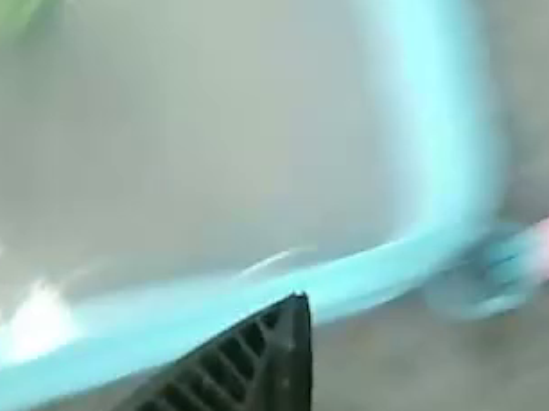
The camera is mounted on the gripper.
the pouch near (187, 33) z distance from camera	20.2 cm.
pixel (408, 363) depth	19.9 cm.
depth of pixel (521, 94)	19.7 cm.
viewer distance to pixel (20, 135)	20.5 cm.
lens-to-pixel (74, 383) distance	20.3 cm.
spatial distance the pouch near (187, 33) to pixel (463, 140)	7.3 cm.
